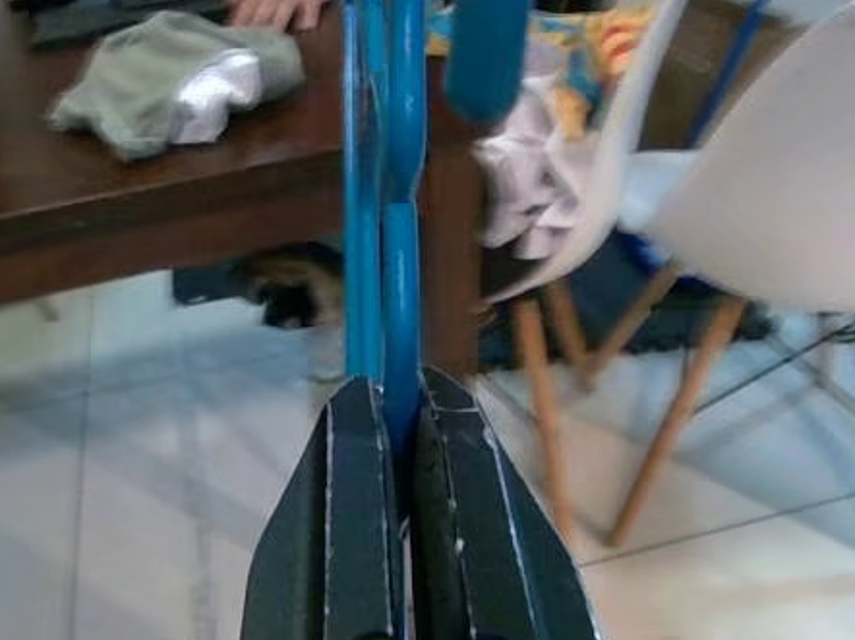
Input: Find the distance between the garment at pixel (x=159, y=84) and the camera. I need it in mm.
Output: 519 mm
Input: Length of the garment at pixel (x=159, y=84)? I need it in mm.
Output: 175 mm
